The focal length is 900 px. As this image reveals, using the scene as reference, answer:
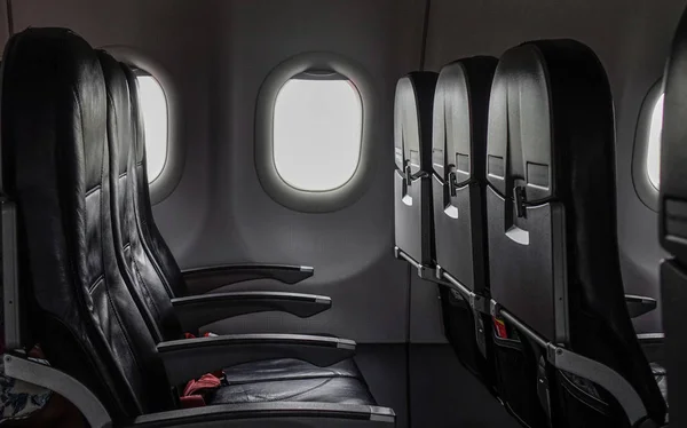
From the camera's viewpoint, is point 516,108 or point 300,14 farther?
point 300,14

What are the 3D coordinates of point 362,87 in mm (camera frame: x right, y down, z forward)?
(93, -621, 4398)

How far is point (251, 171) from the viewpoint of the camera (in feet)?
14.5

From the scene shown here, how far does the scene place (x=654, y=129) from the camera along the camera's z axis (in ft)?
14.9

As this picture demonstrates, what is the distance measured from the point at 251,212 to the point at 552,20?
182cm

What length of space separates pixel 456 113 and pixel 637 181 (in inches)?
88.5

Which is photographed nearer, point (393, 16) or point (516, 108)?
point (516, 108)

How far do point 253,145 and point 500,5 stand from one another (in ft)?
4.71

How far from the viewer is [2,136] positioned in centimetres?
174

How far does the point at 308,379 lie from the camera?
9.92ft

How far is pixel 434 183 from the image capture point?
9.89 feet

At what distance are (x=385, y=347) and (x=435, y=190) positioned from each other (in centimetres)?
184

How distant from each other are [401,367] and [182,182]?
1.44 meters

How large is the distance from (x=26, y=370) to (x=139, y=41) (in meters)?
2.72

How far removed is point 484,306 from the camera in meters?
2.50

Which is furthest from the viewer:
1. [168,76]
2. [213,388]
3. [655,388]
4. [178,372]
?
[168,76]

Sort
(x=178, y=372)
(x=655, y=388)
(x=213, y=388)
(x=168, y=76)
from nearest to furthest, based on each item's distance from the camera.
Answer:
(x=655, y=388) → (x=178, y=372) → (x=213, y=388) → (x=168, y=76)

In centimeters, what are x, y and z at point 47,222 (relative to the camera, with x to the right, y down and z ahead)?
(-58, 2, 177)

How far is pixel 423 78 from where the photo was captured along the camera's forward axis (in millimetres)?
3219

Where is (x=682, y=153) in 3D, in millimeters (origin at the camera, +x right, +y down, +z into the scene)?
(391, -69, 1033)

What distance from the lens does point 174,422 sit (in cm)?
190

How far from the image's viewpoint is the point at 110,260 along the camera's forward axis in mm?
2215

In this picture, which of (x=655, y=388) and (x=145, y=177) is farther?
(x=145, y=177)
